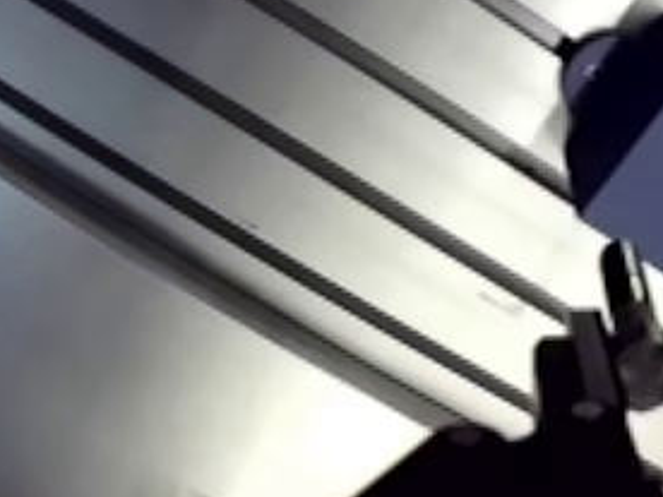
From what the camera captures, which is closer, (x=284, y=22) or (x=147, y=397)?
(x=284, y=22)

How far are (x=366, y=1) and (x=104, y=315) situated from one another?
0.191 meters

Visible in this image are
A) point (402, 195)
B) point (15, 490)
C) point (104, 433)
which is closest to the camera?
point (402, 195)

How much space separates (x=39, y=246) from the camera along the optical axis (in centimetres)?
41.9

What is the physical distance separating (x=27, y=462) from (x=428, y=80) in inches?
11.81

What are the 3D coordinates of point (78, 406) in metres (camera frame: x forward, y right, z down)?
(0.458, -0.132, 0.080)

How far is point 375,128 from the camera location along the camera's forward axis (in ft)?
1.264

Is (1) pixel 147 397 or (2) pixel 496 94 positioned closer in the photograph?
(2) pixel 496 94

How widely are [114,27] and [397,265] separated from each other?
163 millimetres

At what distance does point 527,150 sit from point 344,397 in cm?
14.4

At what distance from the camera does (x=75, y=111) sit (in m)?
0.402

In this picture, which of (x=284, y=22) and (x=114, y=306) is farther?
(x=114, y=306)

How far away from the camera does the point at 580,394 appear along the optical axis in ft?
0.464

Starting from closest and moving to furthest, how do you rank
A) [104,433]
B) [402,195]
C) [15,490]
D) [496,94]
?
[496,94], [402,195], [104,433], [15,490]

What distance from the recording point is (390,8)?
36.2 centimetres

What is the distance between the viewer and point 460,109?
37.6 cm

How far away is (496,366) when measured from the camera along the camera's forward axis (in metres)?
0.426

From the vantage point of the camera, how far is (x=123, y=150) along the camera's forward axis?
0.406 m

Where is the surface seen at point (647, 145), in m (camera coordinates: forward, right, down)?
(0.297, 0.106, -0.035)

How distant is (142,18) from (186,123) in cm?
5.0

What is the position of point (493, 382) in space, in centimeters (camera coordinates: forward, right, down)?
(43.7, 7.7, 6.5)

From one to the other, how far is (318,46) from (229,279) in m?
0.119

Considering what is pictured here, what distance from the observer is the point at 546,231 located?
0.394 metres
